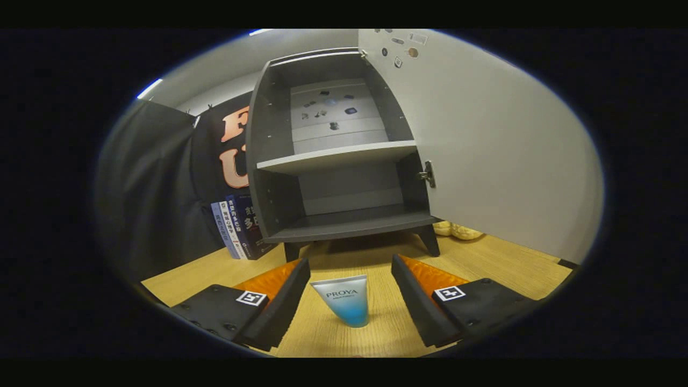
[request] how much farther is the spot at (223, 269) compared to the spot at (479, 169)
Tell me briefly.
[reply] Looks like 10.5in.
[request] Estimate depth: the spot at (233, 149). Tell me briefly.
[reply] Roughly 36.4in.
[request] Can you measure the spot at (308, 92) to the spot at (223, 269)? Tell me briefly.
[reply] Roughly 35.5in in a straight line.
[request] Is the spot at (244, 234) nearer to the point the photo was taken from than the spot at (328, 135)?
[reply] Yes.
